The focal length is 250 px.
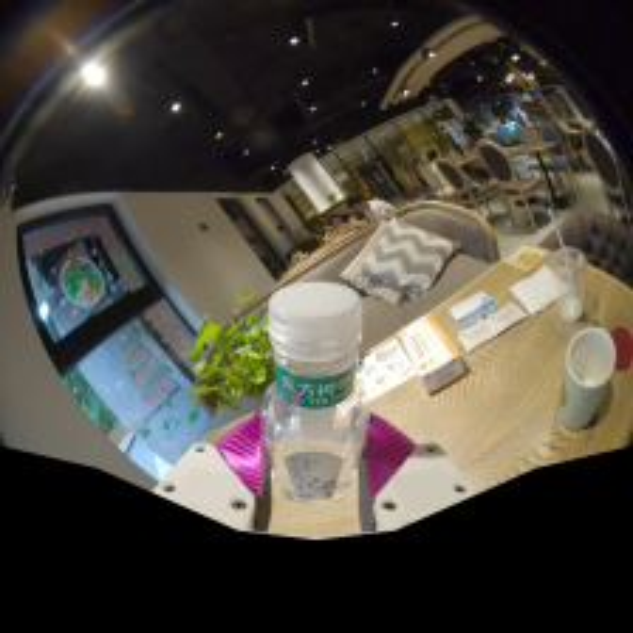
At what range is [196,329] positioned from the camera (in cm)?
177.0

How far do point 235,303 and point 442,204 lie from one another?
201.8cm

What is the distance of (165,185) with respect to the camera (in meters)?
2.077

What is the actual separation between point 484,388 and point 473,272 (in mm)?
809

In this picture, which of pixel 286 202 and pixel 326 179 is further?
pixel 286 202

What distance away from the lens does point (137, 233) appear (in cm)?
150.7

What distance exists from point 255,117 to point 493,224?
3.717m

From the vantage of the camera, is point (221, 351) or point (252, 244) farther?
point (252, 244)

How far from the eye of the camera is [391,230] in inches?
48.74

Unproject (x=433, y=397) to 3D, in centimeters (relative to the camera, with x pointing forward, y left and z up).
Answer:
(36.1, -19.3, -13.4)

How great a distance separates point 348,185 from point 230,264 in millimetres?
4147

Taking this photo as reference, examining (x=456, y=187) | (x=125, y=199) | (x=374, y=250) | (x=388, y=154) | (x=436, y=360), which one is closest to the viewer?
(x=436, y=360)

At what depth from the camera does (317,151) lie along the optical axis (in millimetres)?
4846

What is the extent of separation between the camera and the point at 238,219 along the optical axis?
3.921m

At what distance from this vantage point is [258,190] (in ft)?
16.707

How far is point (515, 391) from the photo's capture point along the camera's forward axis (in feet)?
0.832

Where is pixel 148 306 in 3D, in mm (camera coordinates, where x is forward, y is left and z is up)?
(1465, 1205, 65)

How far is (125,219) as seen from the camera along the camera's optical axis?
145.2cm

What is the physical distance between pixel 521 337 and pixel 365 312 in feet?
3.124

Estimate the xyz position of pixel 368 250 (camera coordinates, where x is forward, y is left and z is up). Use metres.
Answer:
(1.308, -0.285, 0.361)

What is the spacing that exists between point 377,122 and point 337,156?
140.4cm

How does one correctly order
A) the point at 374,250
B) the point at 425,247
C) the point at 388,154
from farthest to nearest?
the point at 388,154 > the point at 374,250 > the point at 425,247

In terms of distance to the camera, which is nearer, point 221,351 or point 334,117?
point 221,351
